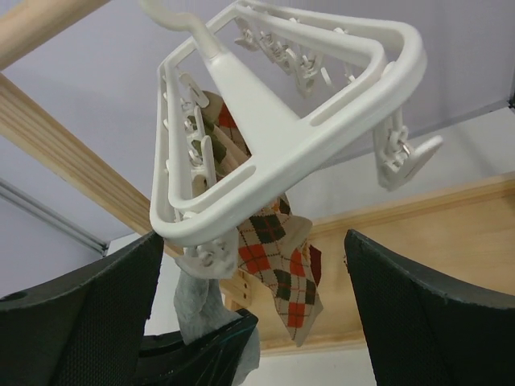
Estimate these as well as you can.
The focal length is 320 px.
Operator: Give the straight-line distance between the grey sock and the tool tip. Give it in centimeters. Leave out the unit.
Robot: 11.5
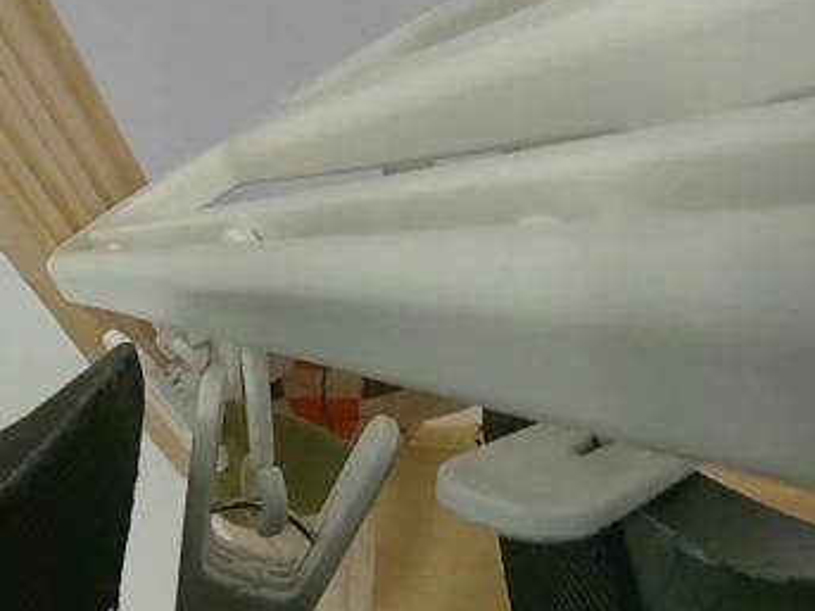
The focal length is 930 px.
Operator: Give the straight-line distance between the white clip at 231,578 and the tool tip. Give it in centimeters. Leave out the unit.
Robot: 3.5
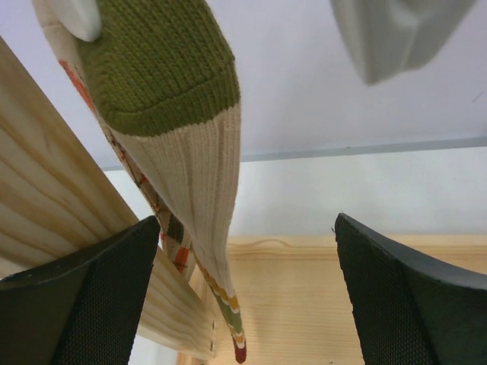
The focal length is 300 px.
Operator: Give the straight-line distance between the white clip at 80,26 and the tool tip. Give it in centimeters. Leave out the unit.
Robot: 10.3
